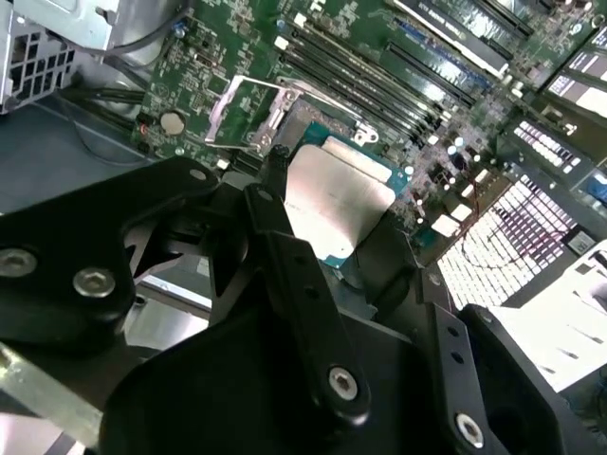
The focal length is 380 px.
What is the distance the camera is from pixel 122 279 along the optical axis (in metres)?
0.065

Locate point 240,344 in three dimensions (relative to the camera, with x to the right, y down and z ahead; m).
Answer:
(-0.011, 0.022, 0.069)

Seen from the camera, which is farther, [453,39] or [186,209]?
[453,39]

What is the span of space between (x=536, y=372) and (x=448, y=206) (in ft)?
0.929

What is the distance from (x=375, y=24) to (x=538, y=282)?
0.220 metres

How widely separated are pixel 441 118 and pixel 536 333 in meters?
0.368

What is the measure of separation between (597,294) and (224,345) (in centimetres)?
54.7

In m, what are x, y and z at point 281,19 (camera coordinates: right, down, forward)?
(-0.016, -0.158, 0.287)

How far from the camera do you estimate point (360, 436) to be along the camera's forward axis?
0.198ft

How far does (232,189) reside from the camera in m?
0.116

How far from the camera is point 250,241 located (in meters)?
0.095

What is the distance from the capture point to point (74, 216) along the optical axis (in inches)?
2.84

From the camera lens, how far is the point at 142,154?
0.346 m

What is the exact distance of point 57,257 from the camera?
0.063 meters

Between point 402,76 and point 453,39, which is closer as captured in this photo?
point 453,39

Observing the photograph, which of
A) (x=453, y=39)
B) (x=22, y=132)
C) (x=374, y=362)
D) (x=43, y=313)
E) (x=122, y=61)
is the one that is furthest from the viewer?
(x=122, y=61)

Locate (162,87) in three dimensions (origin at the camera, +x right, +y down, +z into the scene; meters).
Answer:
(-0.118, -0.117, 0.317)

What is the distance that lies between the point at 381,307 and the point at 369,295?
0.010 meters

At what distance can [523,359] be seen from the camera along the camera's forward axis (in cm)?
9.3

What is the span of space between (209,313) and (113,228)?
0.619 ft

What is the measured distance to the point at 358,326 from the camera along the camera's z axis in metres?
0.085

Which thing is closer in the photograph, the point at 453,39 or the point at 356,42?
the point at 453,39

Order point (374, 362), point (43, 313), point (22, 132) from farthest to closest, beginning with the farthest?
point (22, 132)
point (374, 362)
point (43, 313)
